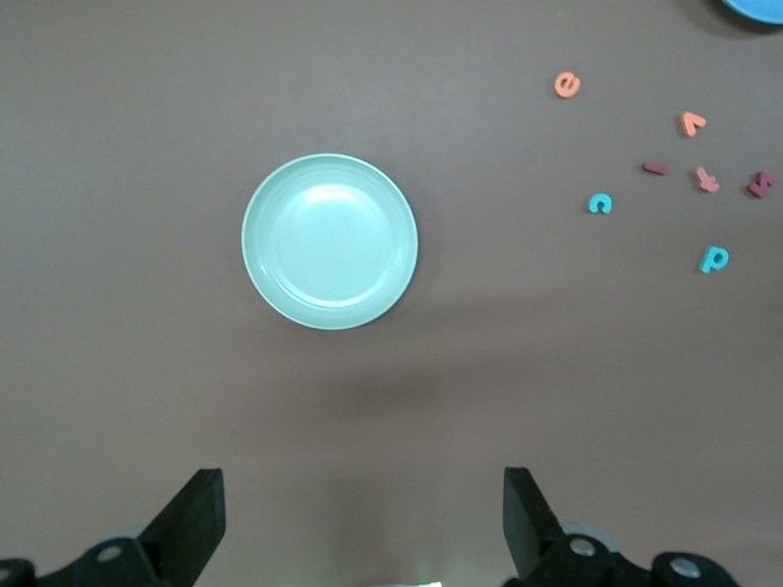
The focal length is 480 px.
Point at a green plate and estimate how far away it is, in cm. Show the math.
Location: (330, 241)
Endpoints: (242, 250), (416, 232)
Span in pixels = sqrt((416 - 242)**2 + (250 - 232)**2) = 175 px
Physical span ~ 19.6 cm
Distance from the camera = focal length * physical span / span in pixels = 480 * 19.6 / 175 = 53.8 cm
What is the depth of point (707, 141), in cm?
52.8
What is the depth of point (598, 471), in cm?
61.1
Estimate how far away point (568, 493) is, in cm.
61.7
